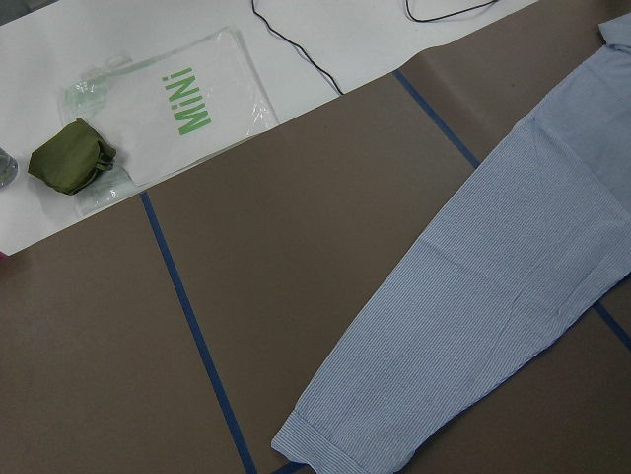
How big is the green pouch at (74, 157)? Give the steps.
Real size ≈ 11.4 cm
Opposite edges: (44, 182), (100, 137)
Size in the image = √((100 - 44)² + (182 - 137)²) = 72 px
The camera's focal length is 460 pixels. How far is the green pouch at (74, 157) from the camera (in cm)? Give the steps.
Depth = focal length × real size / size in the image = 460 × 11.4 / 72 = 72.8 cm
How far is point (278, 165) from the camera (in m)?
0.623
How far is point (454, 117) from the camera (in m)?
0.624
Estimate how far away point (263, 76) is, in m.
0.845
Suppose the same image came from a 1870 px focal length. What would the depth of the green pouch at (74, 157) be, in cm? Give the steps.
Depth = focal length × real size / size in the image = 1870 × 11.4 / 72 = 296.1 cm
